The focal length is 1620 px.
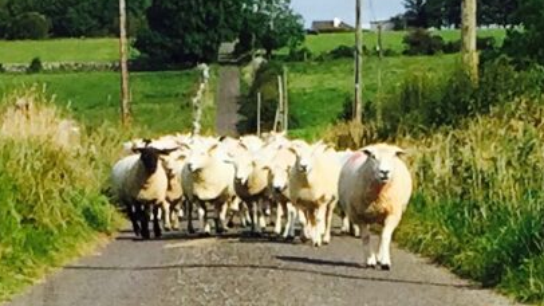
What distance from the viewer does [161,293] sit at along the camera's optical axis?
16840 millimetres

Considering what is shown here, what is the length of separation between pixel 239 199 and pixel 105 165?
6.81m

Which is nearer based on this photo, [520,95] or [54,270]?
[54,270]

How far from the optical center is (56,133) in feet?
88.9

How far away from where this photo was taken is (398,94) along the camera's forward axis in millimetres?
37414

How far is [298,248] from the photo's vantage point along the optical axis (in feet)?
75.0

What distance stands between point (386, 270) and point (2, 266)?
4.68 metres

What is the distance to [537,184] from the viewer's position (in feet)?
63.1

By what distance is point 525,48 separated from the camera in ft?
134

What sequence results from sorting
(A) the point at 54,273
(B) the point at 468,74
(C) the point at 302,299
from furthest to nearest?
(B) the point at 468,74, (A) the point at 54,273, (C) the point at 302,299

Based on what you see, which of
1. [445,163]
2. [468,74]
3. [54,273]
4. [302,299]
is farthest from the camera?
[468,74]

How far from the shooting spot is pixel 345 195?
2215 cm

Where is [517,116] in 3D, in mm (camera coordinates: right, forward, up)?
(3911, 25761, 586)

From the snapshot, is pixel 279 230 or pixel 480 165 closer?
pixel 480 165

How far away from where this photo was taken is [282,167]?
26.1 m

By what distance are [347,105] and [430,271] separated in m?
47.8

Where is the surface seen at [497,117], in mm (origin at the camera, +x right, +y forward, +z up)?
(3759, 26962, 592)

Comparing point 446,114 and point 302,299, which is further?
point 446,114

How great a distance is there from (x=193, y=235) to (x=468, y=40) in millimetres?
6587

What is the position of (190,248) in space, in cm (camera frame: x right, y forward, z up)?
(-117, 2332, -138)

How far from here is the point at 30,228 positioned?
20620 millimetres

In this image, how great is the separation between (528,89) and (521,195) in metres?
9.61

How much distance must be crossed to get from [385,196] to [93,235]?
6113 millimetres
